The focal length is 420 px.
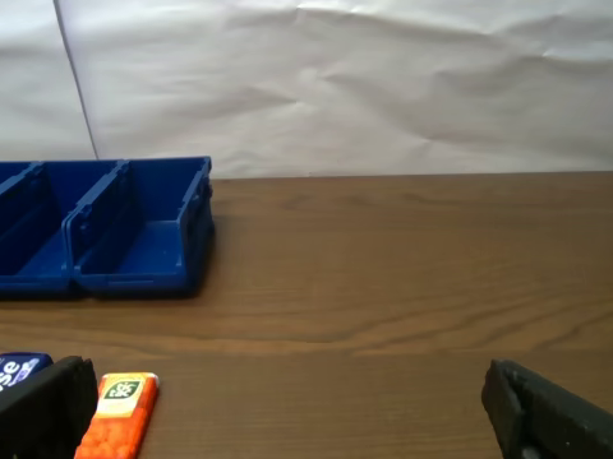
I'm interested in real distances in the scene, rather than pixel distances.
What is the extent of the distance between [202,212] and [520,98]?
16.70 inches

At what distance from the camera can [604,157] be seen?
0.59 metres

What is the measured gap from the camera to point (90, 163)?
0.46 m

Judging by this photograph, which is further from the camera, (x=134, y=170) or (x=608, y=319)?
(x=134, y=170)

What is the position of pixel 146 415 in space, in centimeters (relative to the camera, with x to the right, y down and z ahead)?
(-10.3, 12.0, 26.4)

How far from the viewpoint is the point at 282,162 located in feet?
1.84

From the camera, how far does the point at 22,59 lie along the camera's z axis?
494 mm

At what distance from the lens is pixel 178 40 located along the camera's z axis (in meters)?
0.48

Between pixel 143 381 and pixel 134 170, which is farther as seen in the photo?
pixel 134 170

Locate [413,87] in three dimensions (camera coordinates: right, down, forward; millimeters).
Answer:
(128, -172, 510)

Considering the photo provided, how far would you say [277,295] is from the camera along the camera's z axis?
15.24 inches

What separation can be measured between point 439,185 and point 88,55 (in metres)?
0.48

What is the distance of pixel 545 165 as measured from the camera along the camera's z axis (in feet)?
1.96

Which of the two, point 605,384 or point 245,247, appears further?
point 245,247

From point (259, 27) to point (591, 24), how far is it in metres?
0.39

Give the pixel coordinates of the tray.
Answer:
(54, 223)

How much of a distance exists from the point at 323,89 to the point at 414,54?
0.11m

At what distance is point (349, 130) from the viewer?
0.53m
